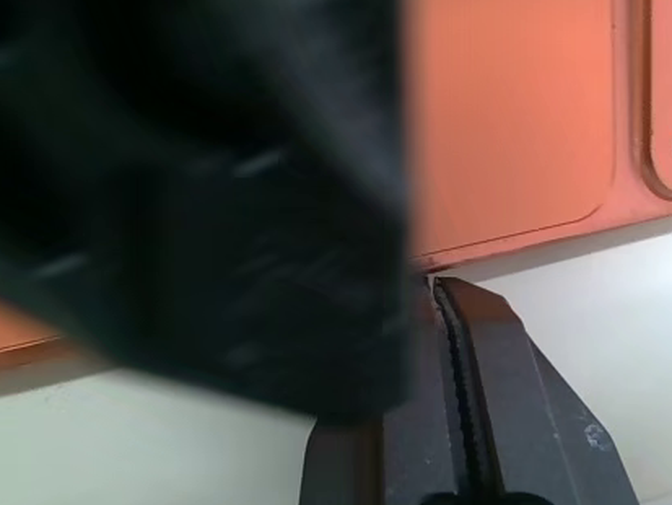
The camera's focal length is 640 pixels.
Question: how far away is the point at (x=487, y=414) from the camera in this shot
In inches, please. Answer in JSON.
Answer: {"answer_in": 2.5}

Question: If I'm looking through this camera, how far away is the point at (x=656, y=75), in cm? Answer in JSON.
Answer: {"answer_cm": 10.6}

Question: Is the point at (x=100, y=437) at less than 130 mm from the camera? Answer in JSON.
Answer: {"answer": true}

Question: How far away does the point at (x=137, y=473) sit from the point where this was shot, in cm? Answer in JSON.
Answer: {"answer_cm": 9.6}

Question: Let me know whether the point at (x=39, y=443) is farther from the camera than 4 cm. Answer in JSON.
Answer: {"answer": true}

